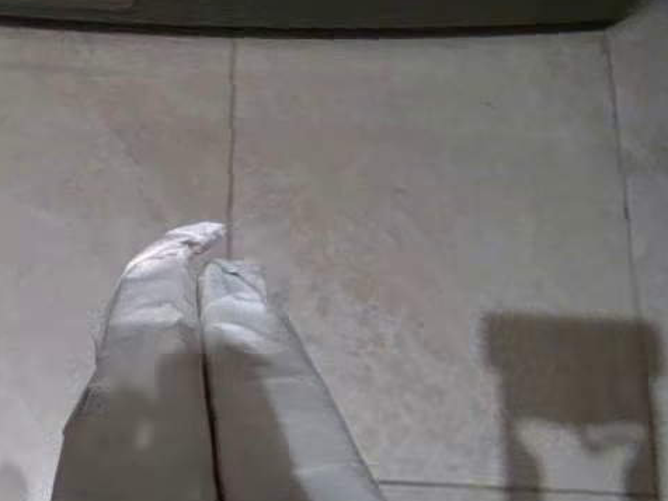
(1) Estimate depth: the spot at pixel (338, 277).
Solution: Maybe 76.0 centimeters.
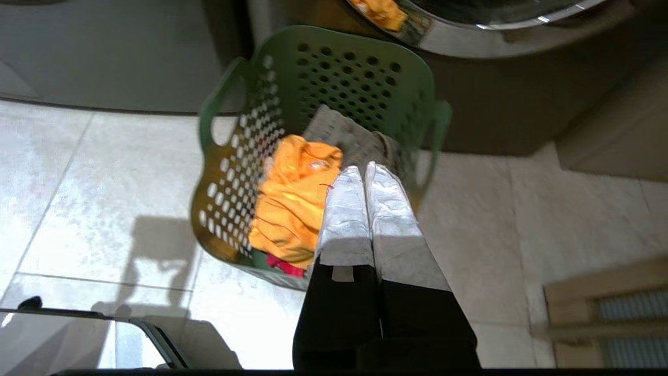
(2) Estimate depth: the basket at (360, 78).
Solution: Maybe 58.9 centimeters.
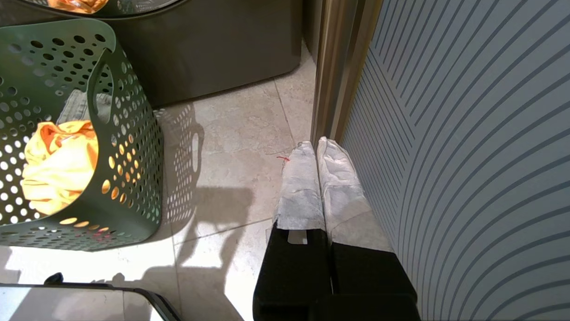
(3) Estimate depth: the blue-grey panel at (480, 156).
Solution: Maybe 20.7 centimeters.
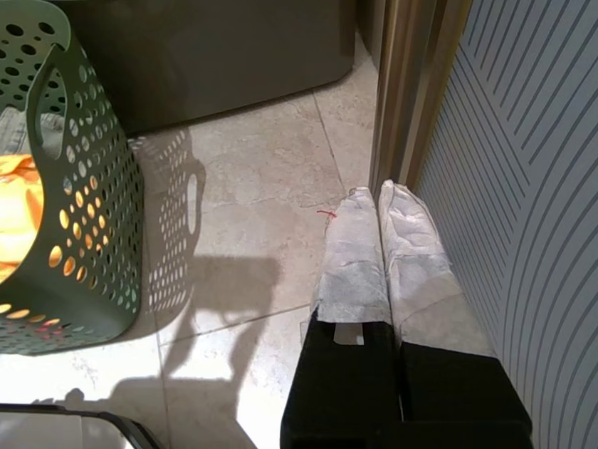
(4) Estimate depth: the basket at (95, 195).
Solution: Maybe 57.1 centimeters.
